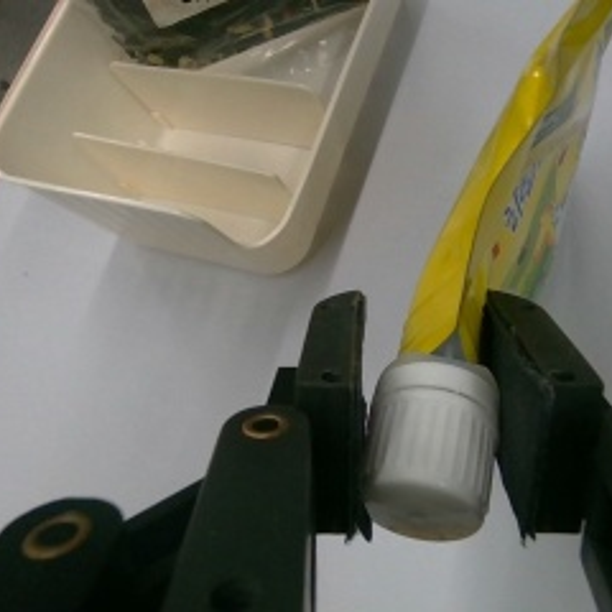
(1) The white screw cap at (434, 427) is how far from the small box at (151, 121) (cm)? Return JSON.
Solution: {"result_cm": 32.4}
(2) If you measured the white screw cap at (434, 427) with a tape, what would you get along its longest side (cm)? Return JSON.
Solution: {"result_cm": 2.8}
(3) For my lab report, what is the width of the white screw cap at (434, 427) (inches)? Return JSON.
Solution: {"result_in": 0.8}
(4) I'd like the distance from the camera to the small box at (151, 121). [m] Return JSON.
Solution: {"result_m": 0.341}
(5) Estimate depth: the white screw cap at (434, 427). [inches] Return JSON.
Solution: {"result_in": 3.2}
